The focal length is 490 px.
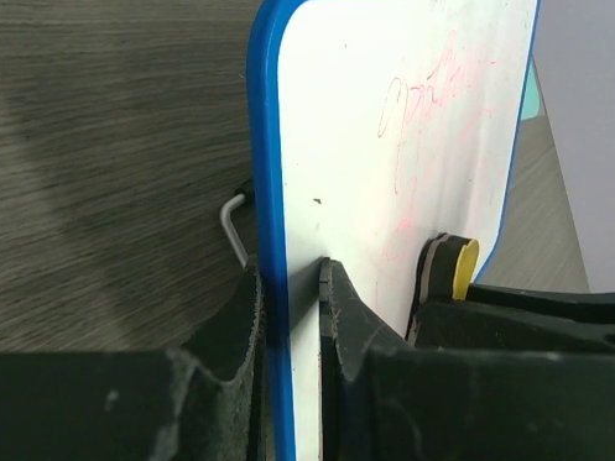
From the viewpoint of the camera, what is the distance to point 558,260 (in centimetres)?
63.0

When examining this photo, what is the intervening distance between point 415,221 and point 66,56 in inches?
6.06

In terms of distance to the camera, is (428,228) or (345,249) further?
(428,228)

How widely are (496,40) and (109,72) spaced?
187 millimetres

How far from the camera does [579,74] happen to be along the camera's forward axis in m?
0.679

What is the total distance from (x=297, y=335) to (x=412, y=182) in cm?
8.2

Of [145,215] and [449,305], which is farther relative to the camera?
[449,305]

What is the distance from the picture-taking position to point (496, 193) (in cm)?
33.6

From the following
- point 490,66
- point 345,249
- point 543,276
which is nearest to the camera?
point 345,249

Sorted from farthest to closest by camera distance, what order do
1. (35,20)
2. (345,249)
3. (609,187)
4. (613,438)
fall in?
(609,187) > (35,20) > (345,249) > (613,438)

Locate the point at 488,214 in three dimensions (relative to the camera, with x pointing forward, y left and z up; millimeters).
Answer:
(324, -121, 11)

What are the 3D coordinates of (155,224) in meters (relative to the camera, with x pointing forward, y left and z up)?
(0.205, 0.064, 0.003)

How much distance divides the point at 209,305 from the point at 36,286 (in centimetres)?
7.4

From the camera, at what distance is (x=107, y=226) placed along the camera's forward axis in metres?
0.189

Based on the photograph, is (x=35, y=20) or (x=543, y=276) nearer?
(x=35, y=20)

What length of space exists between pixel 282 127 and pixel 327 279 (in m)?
0.042

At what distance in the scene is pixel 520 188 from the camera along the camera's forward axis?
0.553m

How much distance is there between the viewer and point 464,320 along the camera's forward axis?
22.0 cm

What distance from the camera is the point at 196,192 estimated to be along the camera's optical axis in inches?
8.75

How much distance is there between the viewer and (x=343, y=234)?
15.1 cm

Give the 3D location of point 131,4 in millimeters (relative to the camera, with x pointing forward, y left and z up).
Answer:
(209, 77, 100)

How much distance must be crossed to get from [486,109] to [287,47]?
0.188 meters

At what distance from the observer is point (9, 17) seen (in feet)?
0.560
